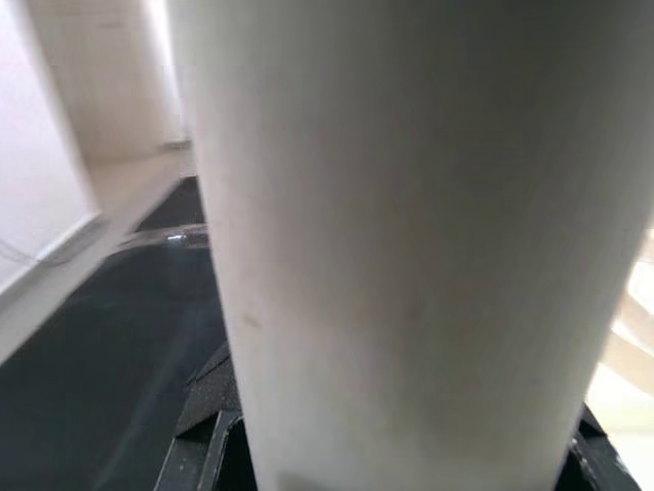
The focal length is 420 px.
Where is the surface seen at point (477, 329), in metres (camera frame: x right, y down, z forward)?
(0.017, 0.010, 0.047)

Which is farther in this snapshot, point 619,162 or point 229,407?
point 229,407

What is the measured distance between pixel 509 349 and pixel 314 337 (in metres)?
0.024

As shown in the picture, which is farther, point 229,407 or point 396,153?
point 229,407

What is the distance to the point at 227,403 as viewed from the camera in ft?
0.212

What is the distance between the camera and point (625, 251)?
4.8 cm

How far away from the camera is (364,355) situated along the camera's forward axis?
0.050 m

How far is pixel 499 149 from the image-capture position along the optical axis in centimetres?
3.9

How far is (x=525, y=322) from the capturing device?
0.048 metres

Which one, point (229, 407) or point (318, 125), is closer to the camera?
point (318, 125)

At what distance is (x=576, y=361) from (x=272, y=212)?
44 mm

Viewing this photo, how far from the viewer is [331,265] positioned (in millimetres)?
47

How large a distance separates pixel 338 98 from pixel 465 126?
0.012 m

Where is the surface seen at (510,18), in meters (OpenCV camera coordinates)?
(0.016, -0.019, 0.035)

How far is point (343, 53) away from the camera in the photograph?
38 millimetres

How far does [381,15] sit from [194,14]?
0.020 meters

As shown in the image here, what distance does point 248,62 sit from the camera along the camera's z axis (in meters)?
0.041

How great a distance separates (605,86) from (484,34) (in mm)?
13

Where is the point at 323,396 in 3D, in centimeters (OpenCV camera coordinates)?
(-0.1, 2.1, 5.5)

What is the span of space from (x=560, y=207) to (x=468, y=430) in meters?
0.031

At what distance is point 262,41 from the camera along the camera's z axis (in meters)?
0.040
